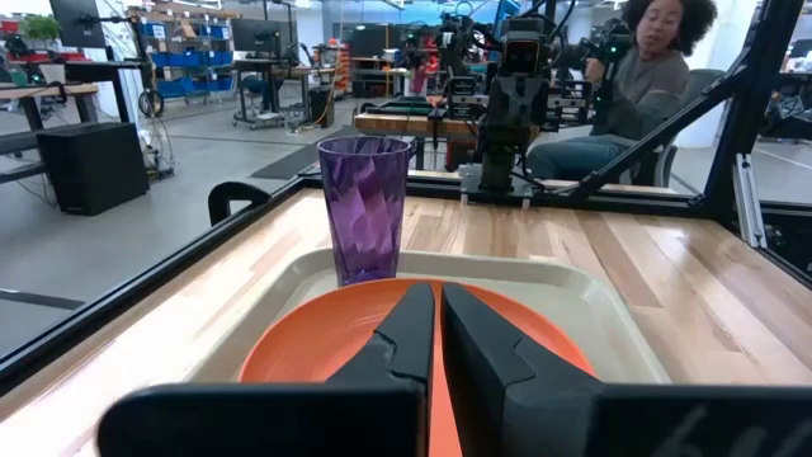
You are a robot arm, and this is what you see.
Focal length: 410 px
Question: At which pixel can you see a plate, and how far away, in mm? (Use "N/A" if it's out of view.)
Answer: <317, 343>, 330 mm

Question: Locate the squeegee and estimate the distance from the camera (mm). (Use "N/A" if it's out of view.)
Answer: N/A

